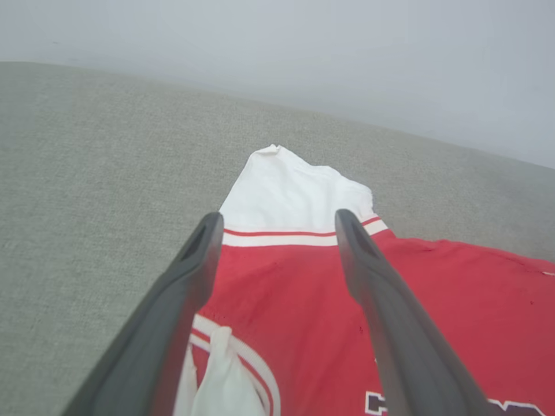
1. Depth check: which is nearer the camera, the surface at (379, 31) or the surface at (37, 400)?
surface at (37, 400)
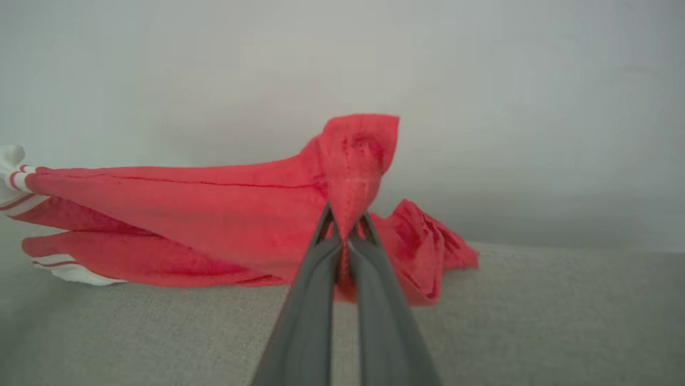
2. Depth check: which is nearer the camera, the surface at (82, 343) or the surface at (97, 94)?
surface at (82, 343)
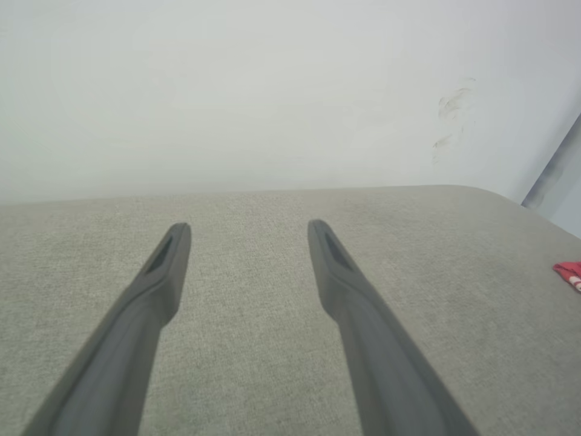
3. Depth check: which is nearer the camera, the surface at (138, 157) or the surface at (452, 115)?
surface at (138, 157)
